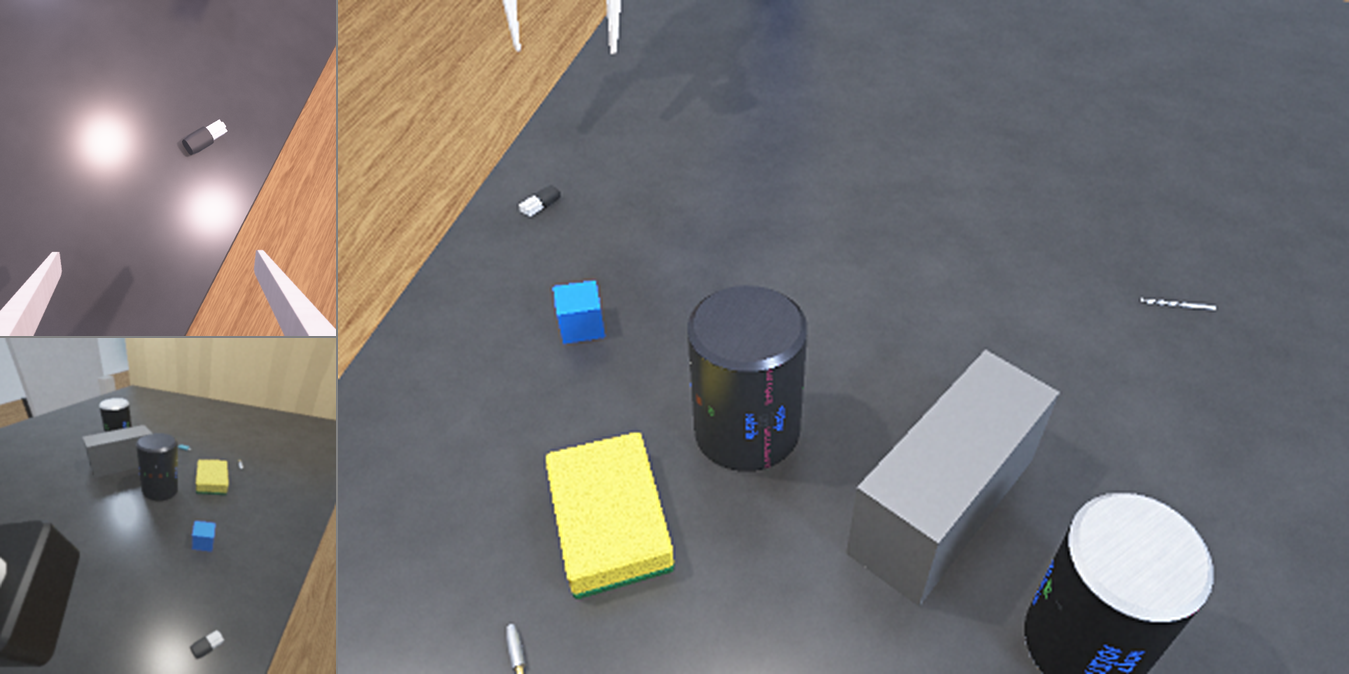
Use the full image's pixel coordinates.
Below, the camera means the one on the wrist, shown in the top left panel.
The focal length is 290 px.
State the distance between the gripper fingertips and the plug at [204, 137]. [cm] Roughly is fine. Around 13 centimeters.
